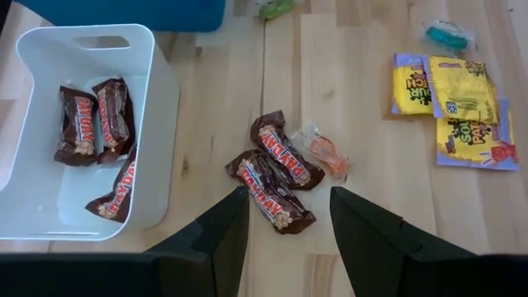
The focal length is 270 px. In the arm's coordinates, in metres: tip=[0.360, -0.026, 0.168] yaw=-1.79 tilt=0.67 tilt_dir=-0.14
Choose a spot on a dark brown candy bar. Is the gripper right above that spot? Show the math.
Dark brown candy bar: at (285, 211)
Spot straight below the gripper: (287, 220)
Gap right in the image ≈ -0.002 m
Gap up in the image ≈ 0.009 m
Image right, in the arm's axes = (cos(yaw), sin(yaw)) = (cos(-1.79), sin(-1.79)) = (-0.217, -0.976)
Image up, in the arm's axes = (-sin(yaw), cos(yaw)) = (0.976, -0.217)
Move = gap right · image right + gap up · image up = -0.002 · (-0.217, -0.976) + 0.009 · (0.976, -0.217) = (0.009, 0.000) m
Target = tip + move = (0.360, -0.026) + (0.009, 0.000) = (0.369, -0.026) m
Distance to move = √(0.009² + 0.000²) = 0.009 m
Lined up (within 0.02 m)? 0.009 < 0.02, so yes
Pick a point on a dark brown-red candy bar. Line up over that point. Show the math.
Dark brown-red candy bar: at (303, 174)
Spot straight below the gripper: (287, 220)
Gap right in the image ≈ 0.017 m
Gap up in the image ≈ 0.044 m
Image right, in the arm's axes = (cos(yaw), sin(yaw)) = (cos(-1.79), sin(-1.79)) = (-0.217, -0.976)
Image up, in the arm's axes = (-sin(yaw), cos(yaw)) = (0.976, -0.217)
Move = gap right · image right + gap up · image up = 0.017 · (-0.217, -0.976) + 0.044 · (0.976, -0.217) = (0.039, -0.026) m
Target = tip + move = (0.360, -0.026) + (0.039, -0.026) = (0.399, -0.052) m
Distance to move = √(0.039² + (-0.026)²) = 0.047 m
Already lined up (within 0.02 m)? 0.047 ≥ 0.02, so no
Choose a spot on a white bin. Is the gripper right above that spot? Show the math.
White bin: at (50, 189)
Spot straight below the gripper: (287, 220)
Gap right in the image ≈ -0.249 m
Gap up in the image ≈ 0.034 m
Image right, in the arm's axes = (cos(yaw), sin(yaw)) = (cos(-1.79), sin(-1.79)) = (-0.217, -0.976)
Image up, in the arm's axes = (-sin(yaw), cos(yaw)) = (0.976, -0.217)
Move = gap right · image right + gap up · image up = -0.249 · (-0.217, -0.976) + 0.034 · (0.976, -0.217) = (0.087, 0.236) m
Target = tip + move = (0.360, -0.026) + (0.087, 0.236) = (0.447, 0.210) m
Distance to move = √(0.087² + 0.236²) = 0.252 m
Lined up (within 0.02 m)? 0.252 ≥ 0.02, so no
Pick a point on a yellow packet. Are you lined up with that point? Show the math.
Yellow packet: at (463, 87)
Spot straight below the gripper: (287, 220)
Gap right in the image ≈ 0.188 m
Gap up in the image ≈ 0.133 m
Image right, in the arm's axes = (cos(yaw), sin(yaw)) = (cos(-1.79), sin(-1.79)) = (-0.217, -0.976)
Image up, in the arm's axes = (-sin(yaw), cos(yaw)) = (0.976, -0.217)
Move = gap right · image right + gap up · image up = 0.188 · (-0.217, -0.976) + 0.133 · (0.976, -0.217) = (0.089, -0.212) m
Target = tip + move = (0.360, -0.026) + (0.089, -0.212) = (0.449, -0.238) m
Distance to move = √(0.089² + (-0.212)²) = 0.230 m
Lined up (within 0.02 m)? 0.230 ≥ 0.02, so no
